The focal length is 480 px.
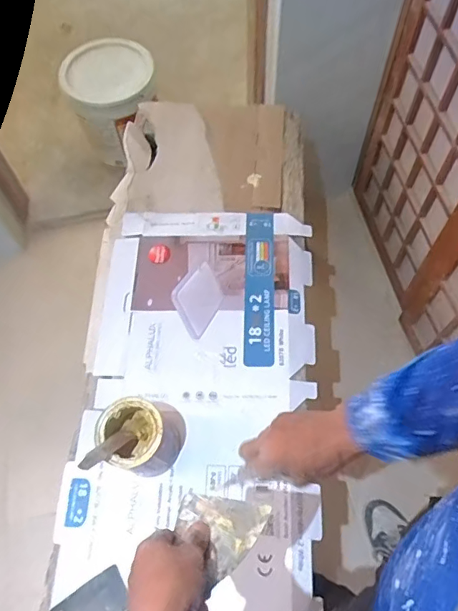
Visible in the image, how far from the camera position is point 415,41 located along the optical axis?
1.160 m

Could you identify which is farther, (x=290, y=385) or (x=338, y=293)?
(x=338, y=293)

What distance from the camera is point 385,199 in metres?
1.508

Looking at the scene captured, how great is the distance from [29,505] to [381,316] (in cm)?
122.5

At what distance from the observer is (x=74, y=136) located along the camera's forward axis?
198.9 centimetres

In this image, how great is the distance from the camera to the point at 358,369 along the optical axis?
58.68 inches

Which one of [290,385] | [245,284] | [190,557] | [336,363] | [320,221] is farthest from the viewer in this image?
[320,221]

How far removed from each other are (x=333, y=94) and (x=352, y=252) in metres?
0.513

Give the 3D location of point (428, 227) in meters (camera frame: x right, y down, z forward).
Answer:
(0.523, -0.204, 1.269)

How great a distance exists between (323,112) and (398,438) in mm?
1311

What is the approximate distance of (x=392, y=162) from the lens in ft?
4.634

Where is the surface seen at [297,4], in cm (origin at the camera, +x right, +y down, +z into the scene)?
(17.8, -78.2, 125.7)

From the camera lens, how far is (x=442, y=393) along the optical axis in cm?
42.7

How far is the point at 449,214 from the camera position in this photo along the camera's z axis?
1.155 meters

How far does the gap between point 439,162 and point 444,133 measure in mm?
67

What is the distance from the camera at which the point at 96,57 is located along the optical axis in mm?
1623

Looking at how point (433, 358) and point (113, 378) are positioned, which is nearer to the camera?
point (433, 358)

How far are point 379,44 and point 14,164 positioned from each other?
138.7 cm

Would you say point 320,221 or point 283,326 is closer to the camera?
point 283,326

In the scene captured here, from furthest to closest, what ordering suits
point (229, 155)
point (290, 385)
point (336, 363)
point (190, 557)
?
point (336, 363), point (229, 155), point (290, 385), point (190, 557)

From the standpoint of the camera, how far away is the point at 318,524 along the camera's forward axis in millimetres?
811

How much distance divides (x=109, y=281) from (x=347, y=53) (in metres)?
0.919

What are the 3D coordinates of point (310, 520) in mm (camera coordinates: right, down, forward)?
(136, 360, 810)
